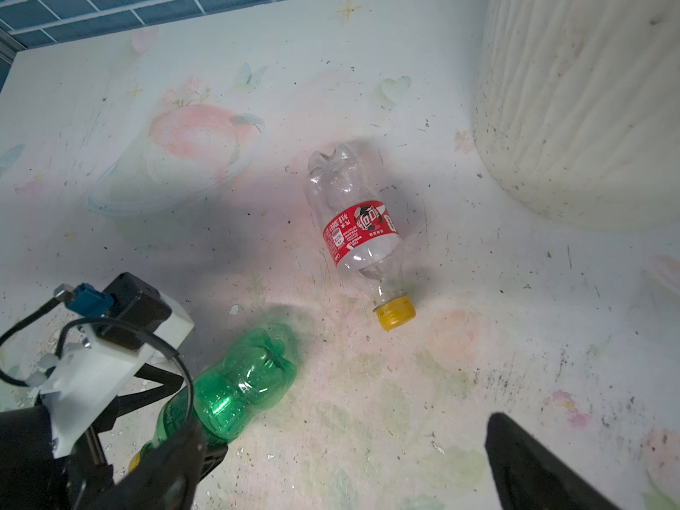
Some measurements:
If the gripper sweeps from the far left of the camera view to the far right, does it pass the green bottle at (x=245, y=389) after or before passing its current position?
before
Where should a text box go to avoid covering the bin at (x=611, y=109), left or right?
left
